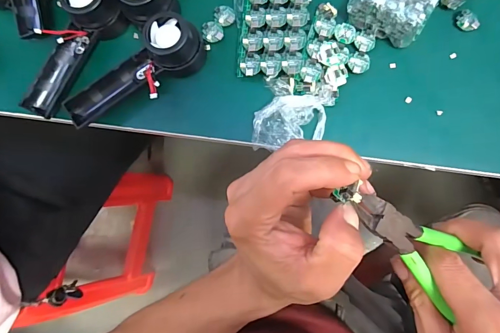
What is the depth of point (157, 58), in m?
0.341
